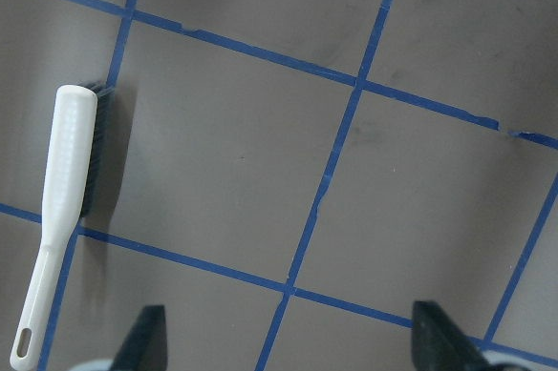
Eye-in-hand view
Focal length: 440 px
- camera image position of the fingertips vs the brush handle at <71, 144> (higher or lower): Lower.
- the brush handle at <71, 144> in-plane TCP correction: Left 185 millimeters / up 44 millimeters.
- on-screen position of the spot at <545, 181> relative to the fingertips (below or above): Above.
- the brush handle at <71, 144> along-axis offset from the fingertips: 256 millimeters.
